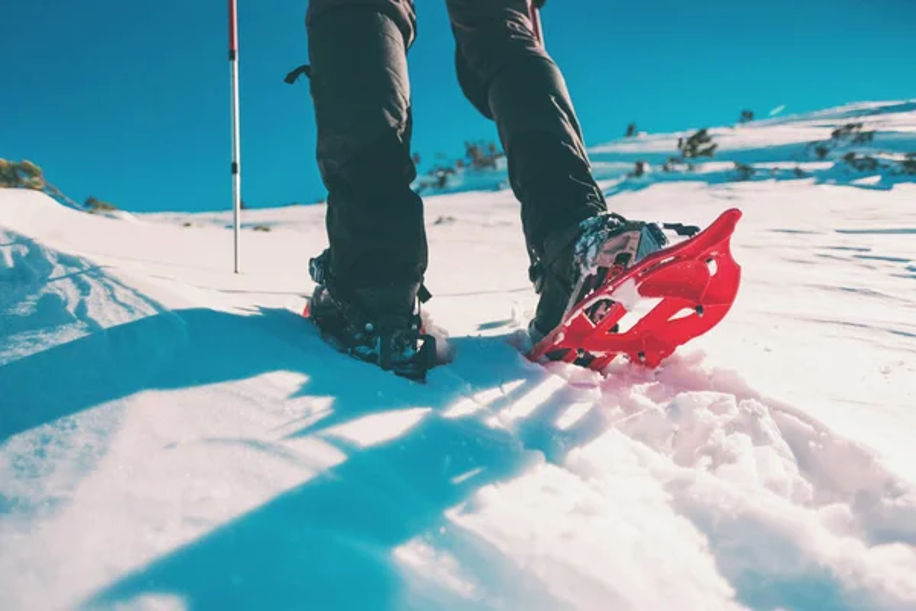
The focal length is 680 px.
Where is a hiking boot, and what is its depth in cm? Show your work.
Position in the image: (587, 265)
Edge pixels: (528, 326), (645, 222)
Apparent size = √((645 − 528)² + (326 − 222)²) = 157 px
Real size ≈ 22.0 cm
Distance = focal length × real size ÷ apparent size = 680 × 22.0 ÷ 157 = 95.3 cm
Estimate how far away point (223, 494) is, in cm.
59.9
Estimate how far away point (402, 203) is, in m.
0.97
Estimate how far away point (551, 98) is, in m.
1.10
